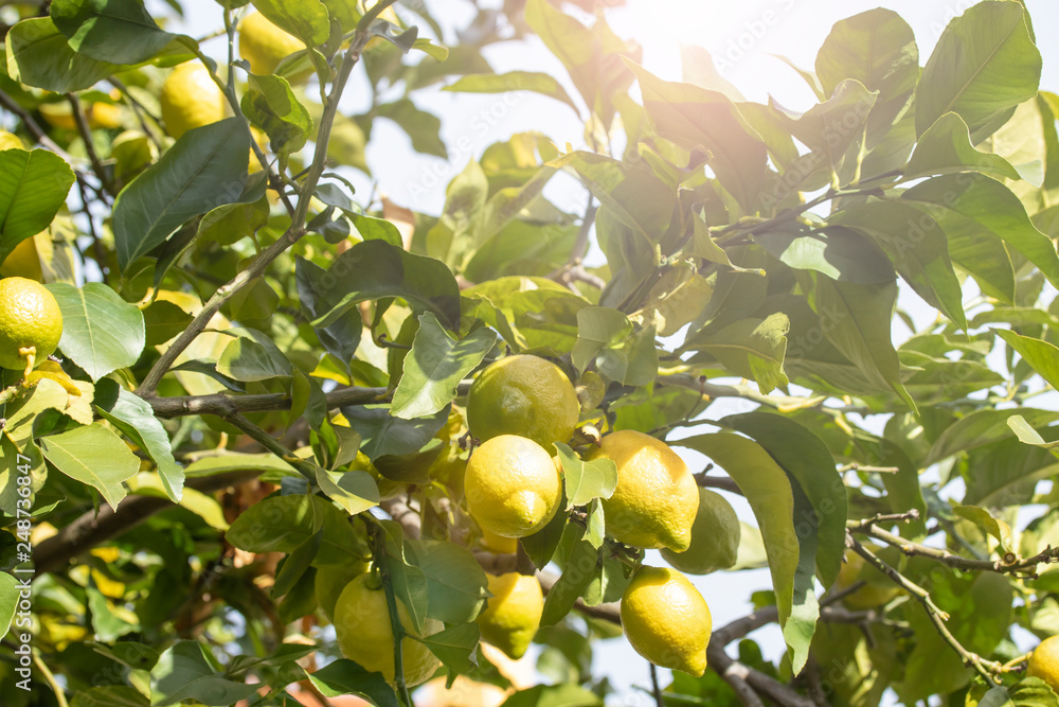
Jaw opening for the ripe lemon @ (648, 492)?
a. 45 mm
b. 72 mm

b

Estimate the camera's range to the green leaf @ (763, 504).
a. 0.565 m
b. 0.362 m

a

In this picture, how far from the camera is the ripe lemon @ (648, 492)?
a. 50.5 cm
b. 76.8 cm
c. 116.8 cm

a

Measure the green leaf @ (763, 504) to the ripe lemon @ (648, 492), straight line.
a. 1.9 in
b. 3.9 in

b

